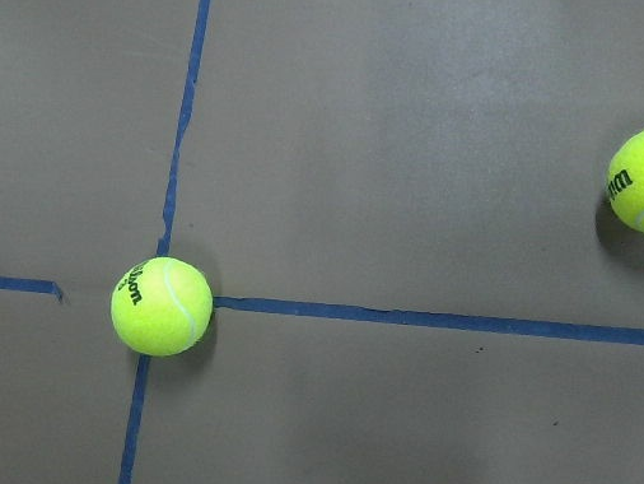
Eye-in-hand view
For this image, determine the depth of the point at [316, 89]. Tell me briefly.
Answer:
About 46.4 cm from the camera.
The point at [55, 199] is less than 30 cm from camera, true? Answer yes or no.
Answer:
no
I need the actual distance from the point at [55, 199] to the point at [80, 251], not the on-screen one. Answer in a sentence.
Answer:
That's roughly 5.4 cm.
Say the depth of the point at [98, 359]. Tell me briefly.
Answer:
Looks like 45.5 cm.
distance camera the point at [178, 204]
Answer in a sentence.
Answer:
The depth is 46.8 cm.
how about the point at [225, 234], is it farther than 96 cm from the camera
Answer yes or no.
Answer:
no
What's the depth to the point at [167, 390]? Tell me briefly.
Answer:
Roughly 43.7 cm from the viewpoint.
